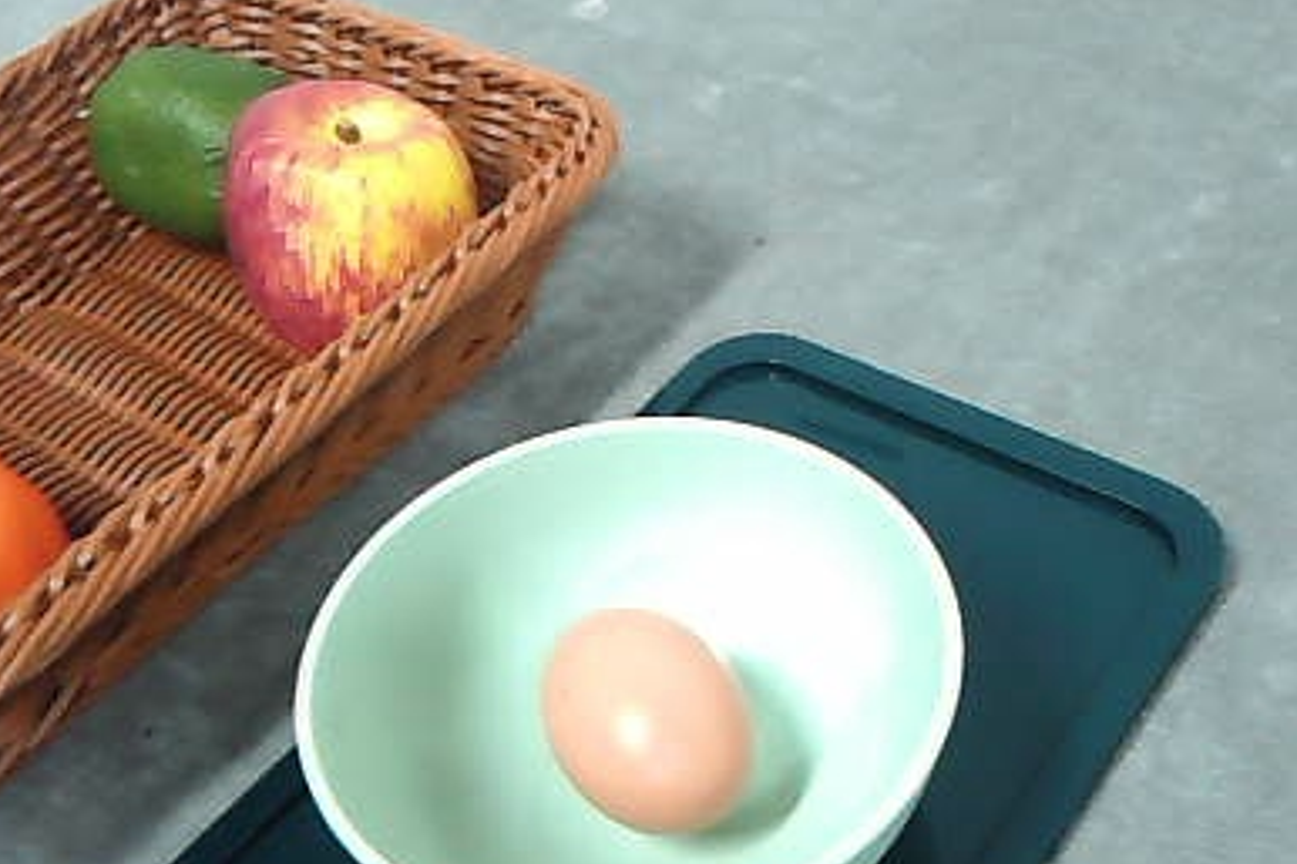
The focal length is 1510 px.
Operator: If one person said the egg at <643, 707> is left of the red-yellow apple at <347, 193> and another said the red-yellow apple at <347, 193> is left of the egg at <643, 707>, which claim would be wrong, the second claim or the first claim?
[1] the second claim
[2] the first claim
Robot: 2
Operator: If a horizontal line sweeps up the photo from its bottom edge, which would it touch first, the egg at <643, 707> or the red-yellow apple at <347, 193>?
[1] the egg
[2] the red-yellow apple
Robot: 1
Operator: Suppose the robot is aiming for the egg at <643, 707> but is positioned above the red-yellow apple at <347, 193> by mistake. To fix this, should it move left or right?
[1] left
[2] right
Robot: 2
